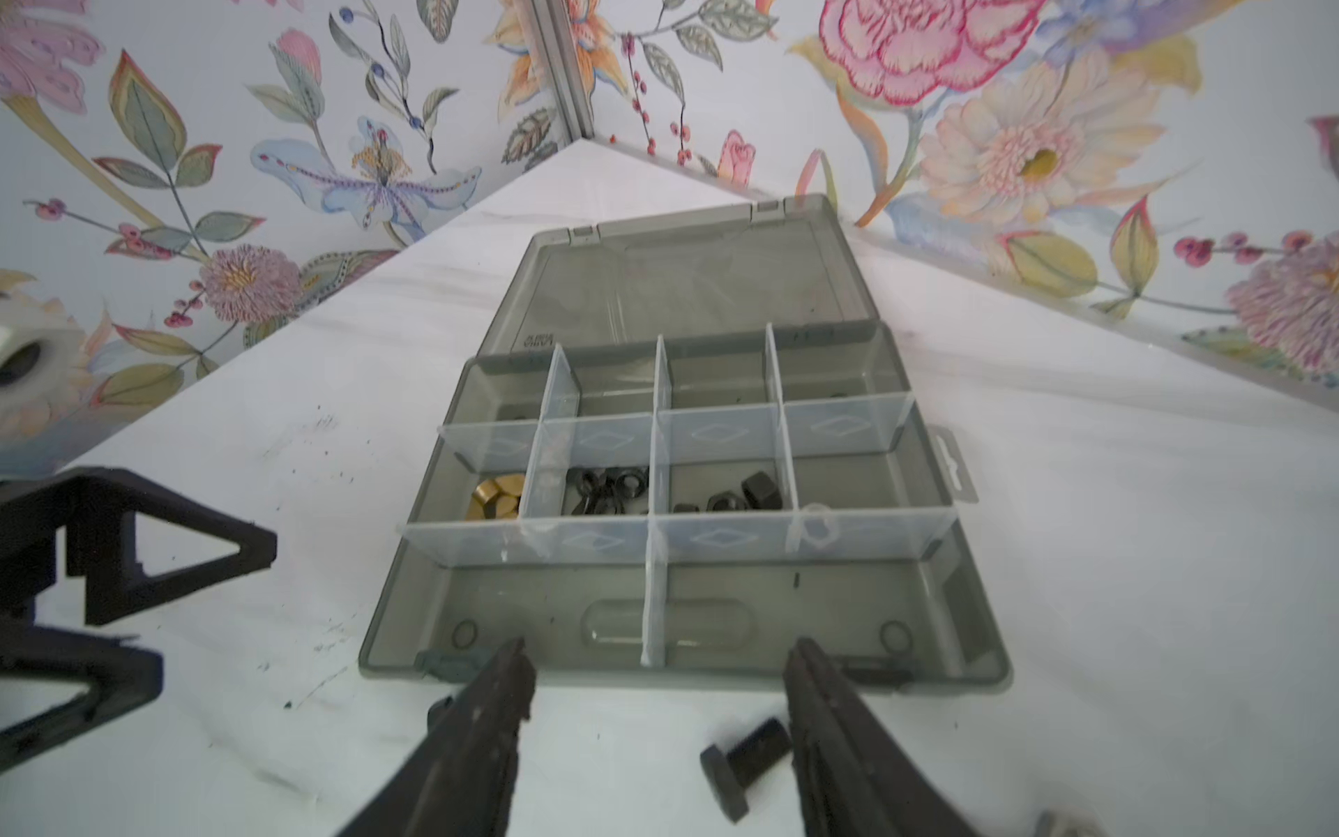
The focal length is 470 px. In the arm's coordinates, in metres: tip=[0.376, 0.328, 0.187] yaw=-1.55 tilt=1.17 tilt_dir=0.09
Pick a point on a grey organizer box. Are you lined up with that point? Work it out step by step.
Grey organizer box: pixel (690, 350)
Going straight down, the gripper lands at: (703, 748)
Error right in the picture ≈ 0.008 m (as if seen from straight overhead; perspective puts the point's pixel left of the landing spot)
Error up in the picture ≈ 0.212 m
Picture right, in the arm's axes = (cos(yaw), sin(yaw)) = (cos(-1.55), sin(-1.55)) = (0.021, -1.000)
Picture up, in the arm's axes = (-sin(yaw), cos(yaw)) = (1.000, 0.021)
Move = error right · picture right + error up · picture up = 0.008 · (0.021, -1.000) + 0.212 · (1.000, 0.021) = (0.212, -0.004) m
Goal = tip + move = (0.376, 0.328) + (0.212, -0.004) = (0.588, 0.324) m
Distance to move = √(0.212² + (-0.004)²) = 0.212 m
Lined up (within 0.02 m)? 0.212 ≥ 0.02, so no
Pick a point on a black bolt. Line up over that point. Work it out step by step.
Black bolt: pixel (732, 768)
Going straight down, the gripper lands at: (703, 748)
Error right in the picture ≈ 0.013 m
Error up in the picture ≈ -0.007 m
Picture right, in the arm's axes = (cos(yaw), sin(yaw)) = (cos(-1.55), sin(-1.55)) = (0.021, -1.000)
Picture up, in the arm's axes = (-sin(yaw), cos(yaw)) = (1.000, 0.021)
Move = error right · picture right + error up · picture up = 0.013 · (0.021, -1.000) + (-0.007) · (1.000, 0.021) = (-0.007, -0.013) m
Goal = tip + move = (0.376, 0.328) + (-0.007, -0.013) = (0.369, 0.315) m
Distance to move = √((-0.007)² + (-0.013)²) = 0.015 m
Lined up before the move (within 0.02 m)? 0.015 < 0.02, so yes
